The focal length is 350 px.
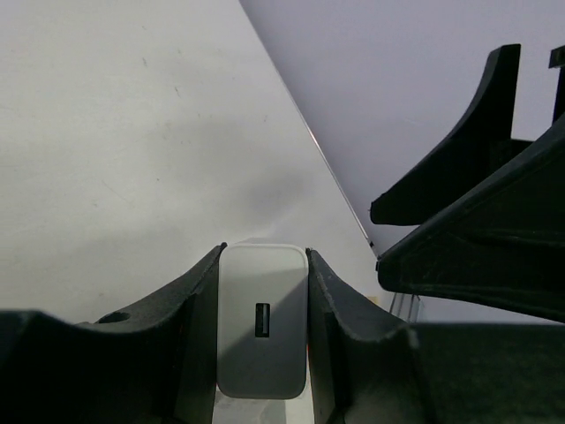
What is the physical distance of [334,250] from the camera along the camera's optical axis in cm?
47.2

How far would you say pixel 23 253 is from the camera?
0.575 feet

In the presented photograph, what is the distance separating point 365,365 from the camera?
5.1 centimetres

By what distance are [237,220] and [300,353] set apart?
223mm

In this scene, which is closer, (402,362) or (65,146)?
(402,362)

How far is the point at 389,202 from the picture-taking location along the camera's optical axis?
0.697ft

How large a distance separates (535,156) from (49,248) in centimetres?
22.3

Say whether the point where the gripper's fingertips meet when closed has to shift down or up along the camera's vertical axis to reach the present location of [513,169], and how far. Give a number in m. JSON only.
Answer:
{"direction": "up", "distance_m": 0.032}

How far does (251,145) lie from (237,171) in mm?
59

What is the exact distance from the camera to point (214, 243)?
11.40 inches

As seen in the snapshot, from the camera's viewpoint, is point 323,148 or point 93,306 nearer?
point 93,306

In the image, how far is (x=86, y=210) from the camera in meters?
0.212

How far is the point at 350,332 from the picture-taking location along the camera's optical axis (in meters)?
0.061

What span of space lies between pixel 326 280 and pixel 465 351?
73 mm

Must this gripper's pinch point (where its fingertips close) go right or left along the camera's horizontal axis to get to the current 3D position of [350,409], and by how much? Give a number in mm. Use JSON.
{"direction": "right", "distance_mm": 19}

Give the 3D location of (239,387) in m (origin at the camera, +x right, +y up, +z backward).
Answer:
(-0.014, -0.057, -0.113)

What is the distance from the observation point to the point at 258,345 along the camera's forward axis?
115 mm

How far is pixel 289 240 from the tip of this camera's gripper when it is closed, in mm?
238

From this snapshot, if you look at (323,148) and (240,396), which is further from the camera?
(323,148)

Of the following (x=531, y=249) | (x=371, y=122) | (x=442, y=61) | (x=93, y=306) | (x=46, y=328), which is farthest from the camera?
(x=371, y=122)

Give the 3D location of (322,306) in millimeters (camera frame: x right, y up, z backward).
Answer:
(10, -23, -87)

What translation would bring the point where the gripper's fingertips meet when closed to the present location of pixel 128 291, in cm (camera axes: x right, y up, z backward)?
(-8.8, -3.0, -6.3)

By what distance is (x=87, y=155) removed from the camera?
8.96 inches

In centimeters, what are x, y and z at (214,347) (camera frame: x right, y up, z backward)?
(-2.2, -4.4, -11.4)

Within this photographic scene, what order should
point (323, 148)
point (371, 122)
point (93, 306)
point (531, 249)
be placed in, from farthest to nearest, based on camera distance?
point (323, 148) → point (371, 122) → point (93, 306) → point (531, 249)

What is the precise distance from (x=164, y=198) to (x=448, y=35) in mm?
488

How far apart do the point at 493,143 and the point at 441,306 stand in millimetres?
532
